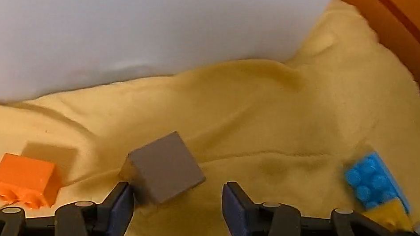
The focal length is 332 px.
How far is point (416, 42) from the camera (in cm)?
25.6
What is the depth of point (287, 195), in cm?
17.6
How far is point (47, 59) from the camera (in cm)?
16.9
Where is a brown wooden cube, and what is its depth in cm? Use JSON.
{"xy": [164, 172], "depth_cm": 14.8}
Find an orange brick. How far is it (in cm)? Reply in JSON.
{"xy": [25, 185], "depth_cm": 14.5}
